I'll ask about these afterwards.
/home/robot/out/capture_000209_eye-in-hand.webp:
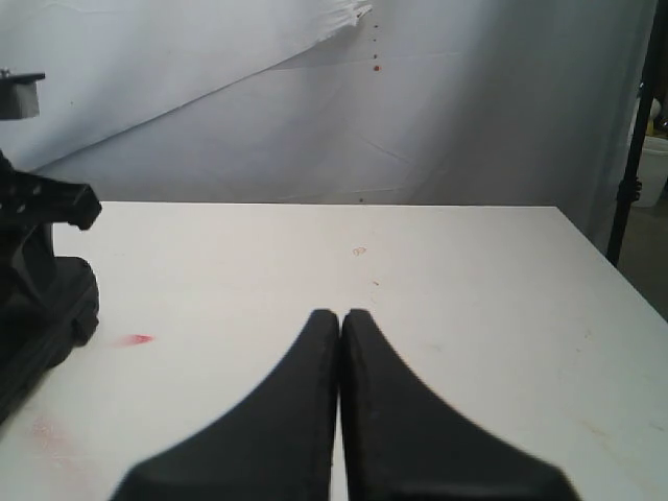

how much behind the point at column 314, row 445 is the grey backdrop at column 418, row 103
0.889 m

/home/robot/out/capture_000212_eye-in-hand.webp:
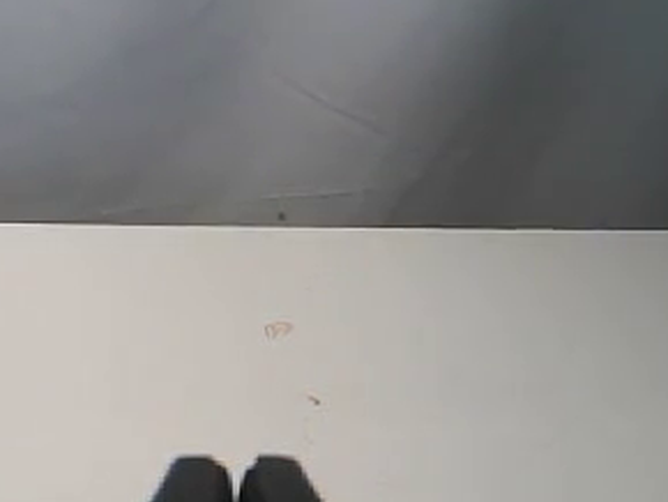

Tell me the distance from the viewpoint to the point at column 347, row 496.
0.469 m

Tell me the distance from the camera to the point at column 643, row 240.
0.731 m

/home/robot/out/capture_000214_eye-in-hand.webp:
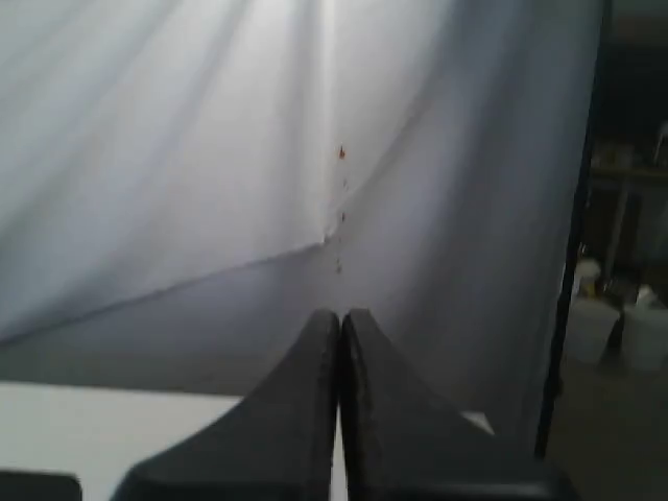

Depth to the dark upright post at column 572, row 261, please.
1.083 m

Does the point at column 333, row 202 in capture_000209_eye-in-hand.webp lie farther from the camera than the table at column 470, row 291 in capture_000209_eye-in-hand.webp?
yes

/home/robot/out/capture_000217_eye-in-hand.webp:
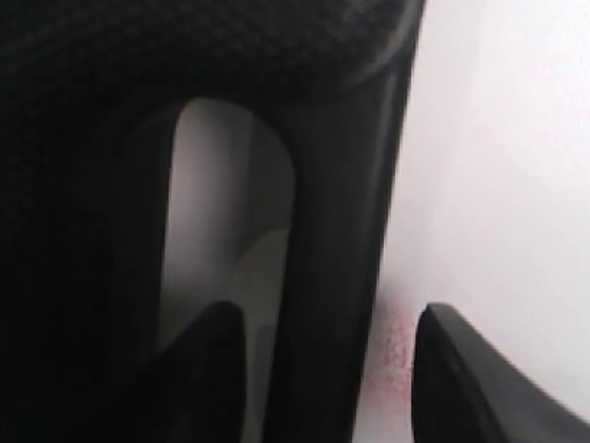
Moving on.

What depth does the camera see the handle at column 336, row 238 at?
0.099 m

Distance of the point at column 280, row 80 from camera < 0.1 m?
yes

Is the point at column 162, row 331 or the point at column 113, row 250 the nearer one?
the point at column 113, row 250

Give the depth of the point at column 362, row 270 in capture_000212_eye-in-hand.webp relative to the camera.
0.666 m

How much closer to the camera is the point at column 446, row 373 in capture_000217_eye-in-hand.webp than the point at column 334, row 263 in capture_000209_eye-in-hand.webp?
0.473 m

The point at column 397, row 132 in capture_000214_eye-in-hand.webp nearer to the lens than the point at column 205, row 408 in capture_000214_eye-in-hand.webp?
no

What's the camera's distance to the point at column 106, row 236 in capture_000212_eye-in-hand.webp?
0.686 m

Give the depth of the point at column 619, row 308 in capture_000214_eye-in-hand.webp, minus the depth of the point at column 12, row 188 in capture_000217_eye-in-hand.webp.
2.672 m

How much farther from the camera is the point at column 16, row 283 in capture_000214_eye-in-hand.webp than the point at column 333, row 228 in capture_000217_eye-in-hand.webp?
0.924 m

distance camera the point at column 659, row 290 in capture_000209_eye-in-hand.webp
1.696 m

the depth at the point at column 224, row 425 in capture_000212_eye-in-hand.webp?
0.510 m

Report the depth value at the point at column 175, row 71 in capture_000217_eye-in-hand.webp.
0.082 m

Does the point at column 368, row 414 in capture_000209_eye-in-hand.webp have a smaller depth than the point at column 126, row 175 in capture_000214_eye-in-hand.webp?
yes

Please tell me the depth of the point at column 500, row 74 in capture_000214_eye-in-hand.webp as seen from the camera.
1.004 m

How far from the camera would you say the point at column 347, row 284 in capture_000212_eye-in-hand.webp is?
0.649 m

